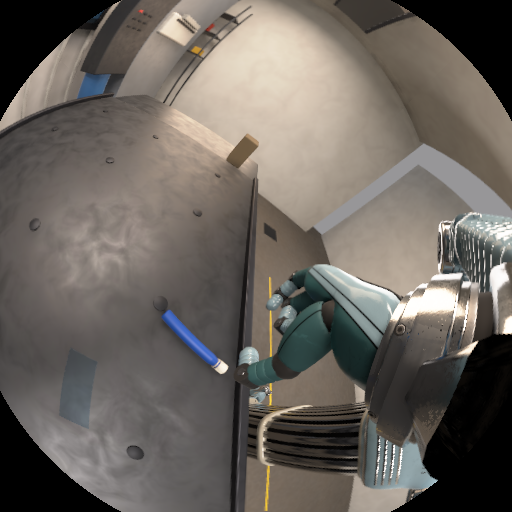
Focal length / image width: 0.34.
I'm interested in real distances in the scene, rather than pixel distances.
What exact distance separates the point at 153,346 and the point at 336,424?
1.769 feet

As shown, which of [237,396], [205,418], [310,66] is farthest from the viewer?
[310,66]

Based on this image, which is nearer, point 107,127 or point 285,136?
point 107,127

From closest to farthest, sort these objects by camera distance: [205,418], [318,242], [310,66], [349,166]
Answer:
[205,418]
[310,66]
[349,166]
[318,242]

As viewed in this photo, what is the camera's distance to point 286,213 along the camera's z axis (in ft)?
11.030

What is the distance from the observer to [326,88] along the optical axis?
155.6 cm

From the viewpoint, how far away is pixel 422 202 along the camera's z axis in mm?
2286

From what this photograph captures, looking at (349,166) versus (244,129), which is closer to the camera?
(244,129)

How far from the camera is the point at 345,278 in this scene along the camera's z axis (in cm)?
8.2

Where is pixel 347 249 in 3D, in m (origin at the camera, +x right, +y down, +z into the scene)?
(2.062, -0.146, 3.559)

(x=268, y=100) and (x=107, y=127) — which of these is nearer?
(x=107, y=127)

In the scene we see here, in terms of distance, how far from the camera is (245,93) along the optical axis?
173.5cm

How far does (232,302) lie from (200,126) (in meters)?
1.170

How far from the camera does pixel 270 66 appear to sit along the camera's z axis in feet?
4.538

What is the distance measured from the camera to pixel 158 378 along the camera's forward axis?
0.200 metres

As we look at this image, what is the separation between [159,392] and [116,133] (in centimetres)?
75.0

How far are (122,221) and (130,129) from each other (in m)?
0.476

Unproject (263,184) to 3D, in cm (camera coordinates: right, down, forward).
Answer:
(13.3, -126.8, 291.4)

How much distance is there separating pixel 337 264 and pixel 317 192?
1.665 m

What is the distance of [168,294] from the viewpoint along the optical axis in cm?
29.6

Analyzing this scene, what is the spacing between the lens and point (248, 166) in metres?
1.033

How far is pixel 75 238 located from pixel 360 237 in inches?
164.20

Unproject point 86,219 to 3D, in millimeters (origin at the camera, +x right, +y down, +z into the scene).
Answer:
(-339, -73, 225)
